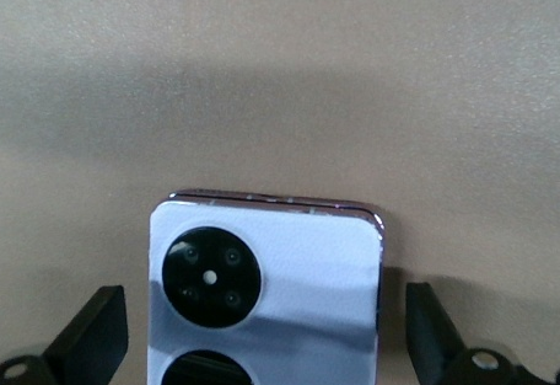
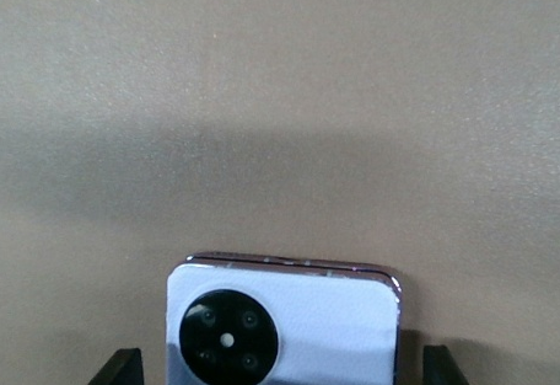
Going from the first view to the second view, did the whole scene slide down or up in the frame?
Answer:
Down.
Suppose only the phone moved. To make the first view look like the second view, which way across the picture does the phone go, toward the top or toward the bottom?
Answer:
Toward the bottom.
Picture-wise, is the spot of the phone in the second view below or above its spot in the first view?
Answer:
Below.
